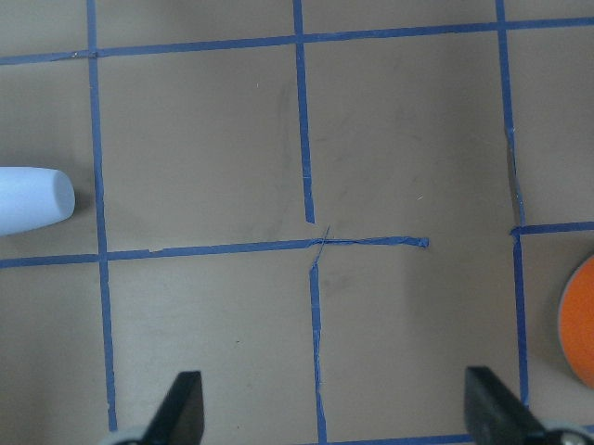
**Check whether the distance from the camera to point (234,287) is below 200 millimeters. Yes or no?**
No.

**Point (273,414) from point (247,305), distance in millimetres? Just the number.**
132

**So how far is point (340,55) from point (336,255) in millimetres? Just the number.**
234

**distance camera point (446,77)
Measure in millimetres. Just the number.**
503

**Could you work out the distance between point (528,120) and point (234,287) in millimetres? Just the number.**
396

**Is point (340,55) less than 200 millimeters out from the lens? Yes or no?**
No.

